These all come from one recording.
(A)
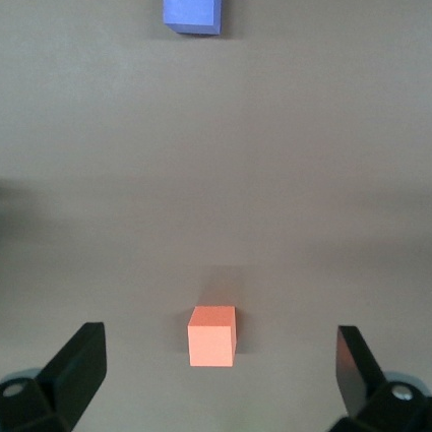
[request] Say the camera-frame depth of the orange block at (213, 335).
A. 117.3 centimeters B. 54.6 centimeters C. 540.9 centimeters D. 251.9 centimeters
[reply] B. 54.6 centimeters
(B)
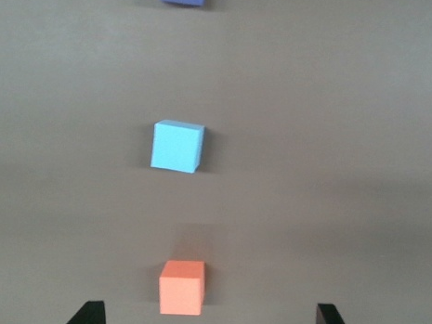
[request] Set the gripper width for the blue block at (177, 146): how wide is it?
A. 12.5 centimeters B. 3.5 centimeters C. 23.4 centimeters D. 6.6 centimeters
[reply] D. 6.6 centimeters
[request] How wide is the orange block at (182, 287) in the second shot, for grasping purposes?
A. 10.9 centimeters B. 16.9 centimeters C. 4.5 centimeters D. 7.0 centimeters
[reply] D. 7.0 centimeters
